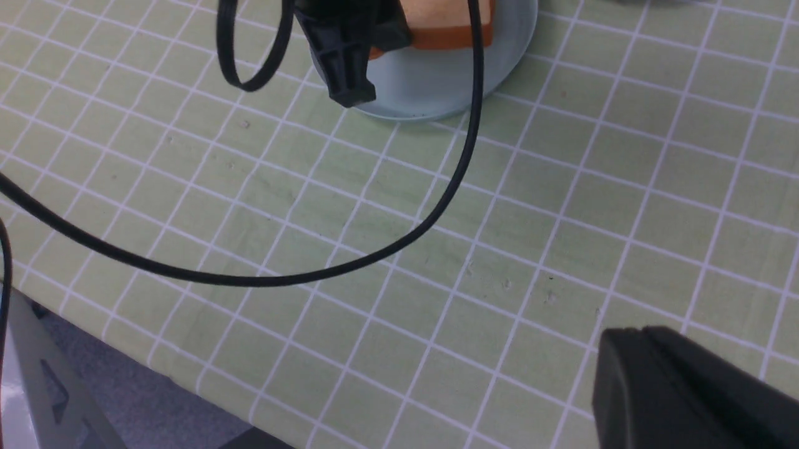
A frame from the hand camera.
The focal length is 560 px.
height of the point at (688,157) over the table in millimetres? 0
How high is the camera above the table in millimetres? 384
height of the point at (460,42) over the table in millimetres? 28
